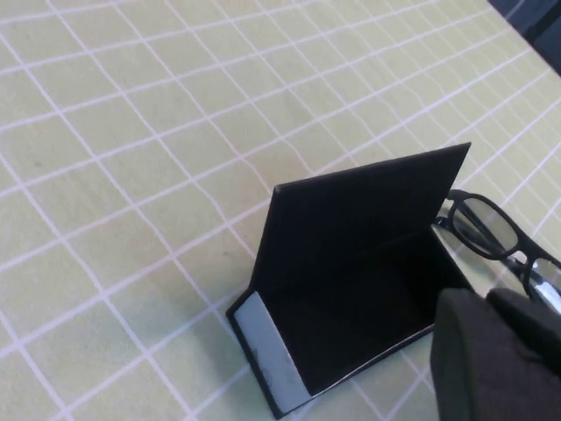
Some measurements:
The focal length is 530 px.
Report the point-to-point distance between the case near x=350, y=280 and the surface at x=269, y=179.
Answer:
around 97 mm
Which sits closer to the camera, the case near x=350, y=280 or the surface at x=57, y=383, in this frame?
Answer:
the surface at x=57, y=383
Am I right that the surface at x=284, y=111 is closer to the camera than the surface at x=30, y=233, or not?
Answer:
no
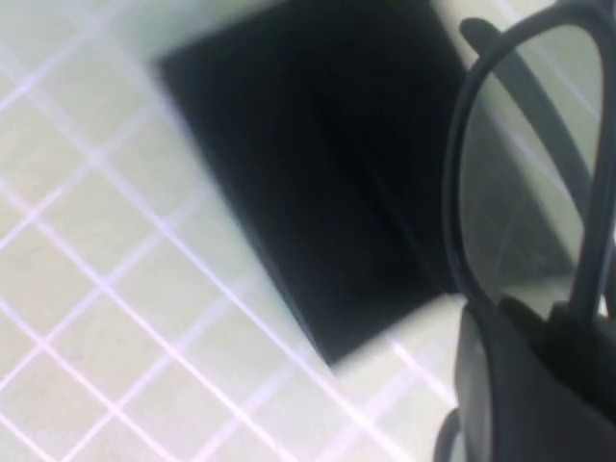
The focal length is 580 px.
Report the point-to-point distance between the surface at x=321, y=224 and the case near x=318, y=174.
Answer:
around 23 mm
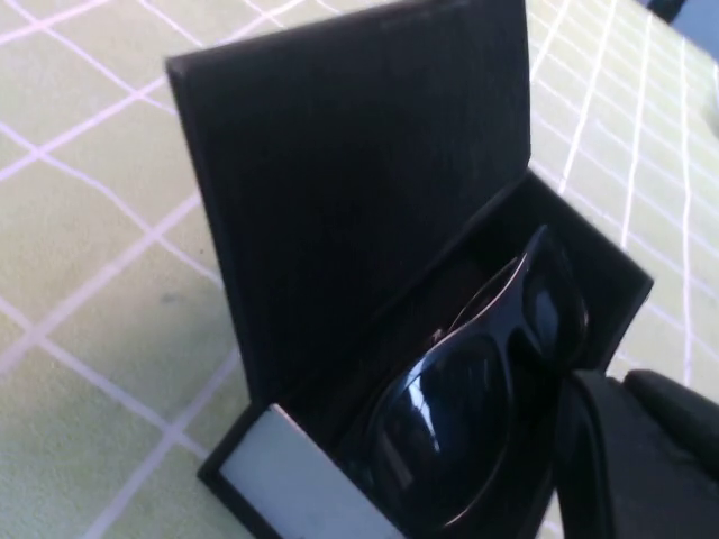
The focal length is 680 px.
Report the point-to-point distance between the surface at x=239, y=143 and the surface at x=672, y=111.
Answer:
around 475 mm
